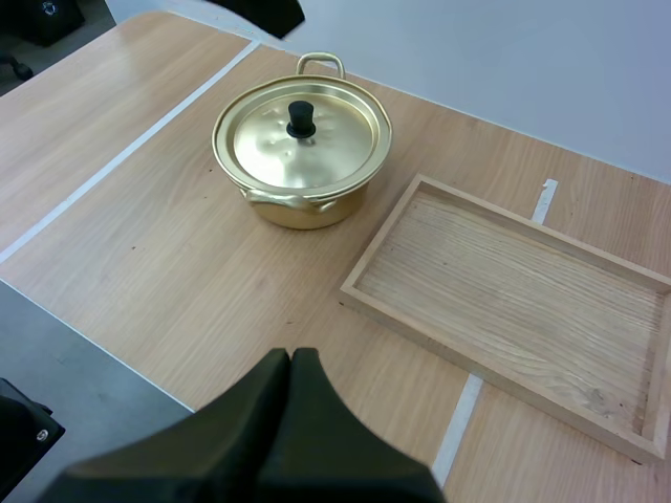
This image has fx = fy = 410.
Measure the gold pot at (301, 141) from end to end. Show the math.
Physical size ~ 16.3 cm
Edge pixels: (263, 85), (356, 209)
Apparent size = sqrt((356 - 263)**2 + (209 - 85)**2) = 155 px
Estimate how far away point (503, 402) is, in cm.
32.1
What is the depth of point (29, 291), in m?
0.37
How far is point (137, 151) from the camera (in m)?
0.47
